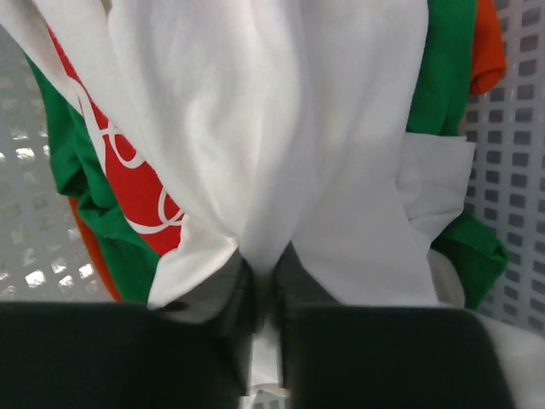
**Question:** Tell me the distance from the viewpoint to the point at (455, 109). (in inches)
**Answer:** 6.1 inches, roughly.

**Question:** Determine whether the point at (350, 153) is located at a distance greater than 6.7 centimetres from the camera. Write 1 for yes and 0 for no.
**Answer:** 1

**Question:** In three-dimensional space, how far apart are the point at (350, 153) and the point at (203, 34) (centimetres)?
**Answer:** They're about 6.4 centimetres apart.

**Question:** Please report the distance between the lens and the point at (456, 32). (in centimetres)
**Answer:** It's about 13.7 centimetres away.

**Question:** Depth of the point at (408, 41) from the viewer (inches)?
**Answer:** Its depth is about 4.8 inches.

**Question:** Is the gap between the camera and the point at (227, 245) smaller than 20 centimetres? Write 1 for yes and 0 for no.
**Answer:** 1

